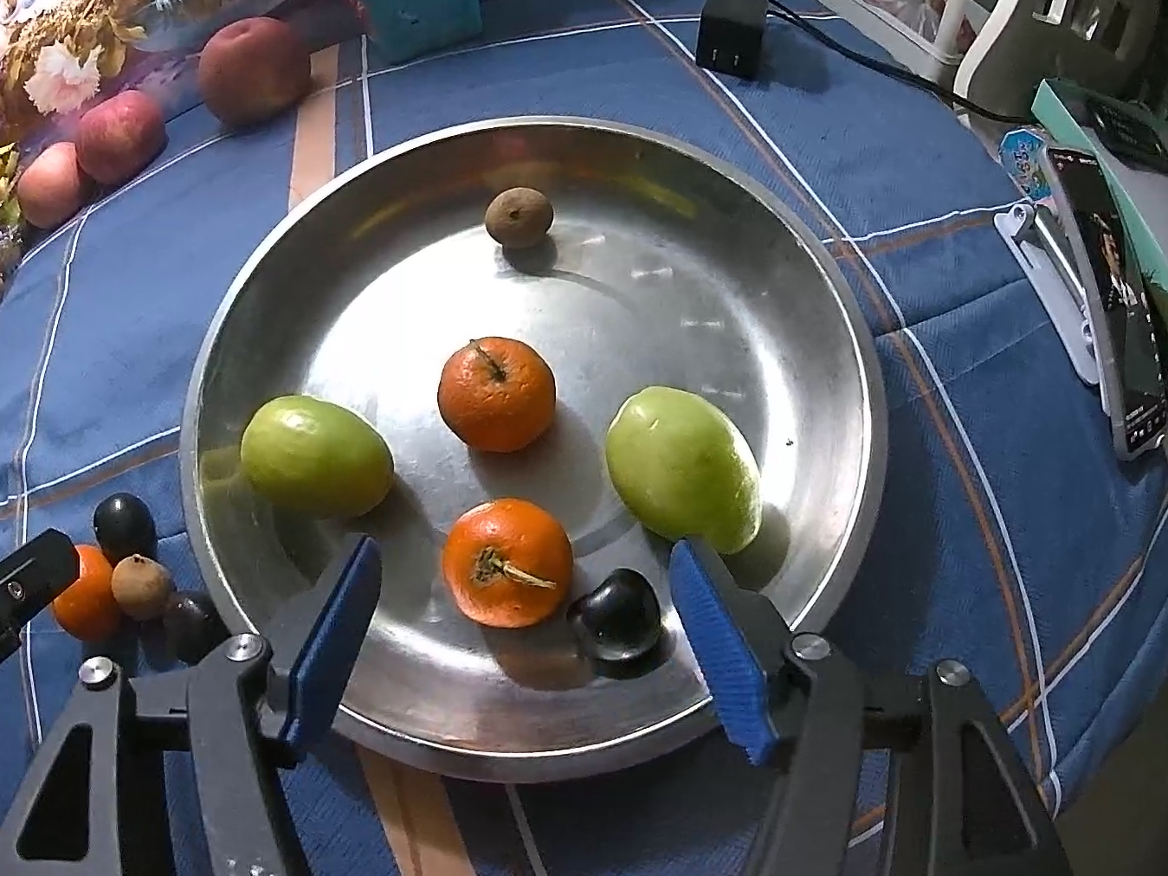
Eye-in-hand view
Regardless of apparent size in the photo, which is smaller, the brown fruit located at (521, 215) or the large green fruit located at (680, 465)?
A: the brown fruit B: the large green fruit
Answer:
A
is the large green fruit located at (680, 465) down or up from the black charger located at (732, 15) in the photo? choose one
A: down B: up
Answer:
A
hey, quick one: if someone slid the black charger over to the large green fruit located at (680, 465), would it be getting closer to the camera or farther from it?
A: closer B: farther
Answer:
A
If the large green fruit located at (680, 465) were slid to the steel bowl located at (670, 269), which way would it move in the image, down or up?
A: up B: down
Answer:
A
i need to know: does the brown fruit located at (521, 215) go farther from the camera or closer to the camera when it's moved to the large green fruit located at (680, 465)?
A: farther B: closer
Answer:
B
